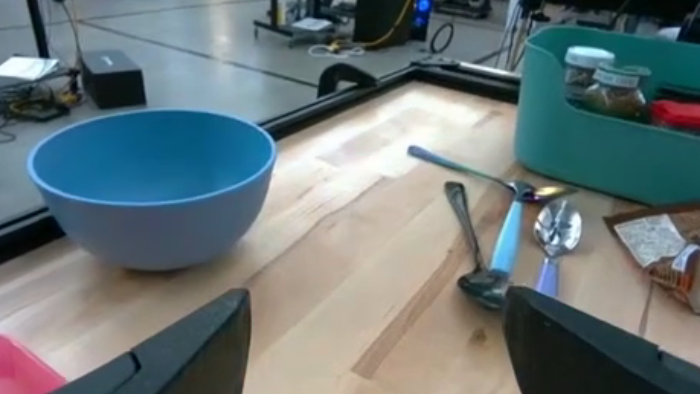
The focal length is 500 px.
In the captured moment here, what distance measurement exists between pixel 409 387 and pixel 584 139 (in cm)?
30.6

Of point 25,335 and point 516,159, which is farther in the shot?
point 516,159

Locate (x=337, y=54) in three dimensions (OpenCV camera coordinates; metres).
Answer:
(-0.114, -1.272, 4.490)

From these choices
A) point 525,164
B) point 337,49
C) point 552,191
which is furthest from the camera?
point 337,49

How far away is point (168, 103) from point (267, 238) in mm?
3017

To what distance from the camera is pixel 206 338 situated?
0.258 ft

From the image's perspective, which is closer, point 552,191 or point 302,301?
point 302,301

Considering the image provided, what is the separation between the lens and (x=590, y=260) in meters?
0.372

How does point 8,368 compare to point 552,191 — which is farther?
point 552,191

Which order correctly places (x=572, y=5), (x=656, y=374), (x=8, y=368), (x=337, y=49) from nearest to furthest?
(x=656, y=374)
(x=8, y=368)
(x=572, y=5)
(x=337, y=49)

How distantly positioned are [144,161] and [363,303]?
0.200m

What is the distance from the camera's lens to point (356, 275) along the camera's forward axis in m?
0.332

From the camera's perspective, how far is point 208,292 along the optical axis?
305 millimetres

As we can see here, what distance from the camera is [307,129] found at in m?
0.563

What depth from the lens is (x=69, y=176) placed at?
1.063 feet

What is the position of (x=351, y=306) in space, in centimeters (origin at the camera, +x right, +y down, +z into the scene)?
(0.1, 6.8, 30.5)

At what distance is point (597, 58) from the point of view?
495 mm

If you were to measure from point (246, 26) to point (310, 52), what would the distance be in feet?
3.531

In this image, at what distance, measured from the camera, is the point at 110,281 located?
1.004ft

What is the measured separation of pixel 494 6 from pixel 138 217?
675.4 cm

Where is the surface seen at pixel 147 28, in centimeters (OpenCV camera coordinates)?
(-197.0, -163.2, 479.7)

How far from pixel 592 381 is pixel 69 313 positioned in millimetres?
287

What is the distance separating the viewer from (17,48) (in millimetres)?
3545
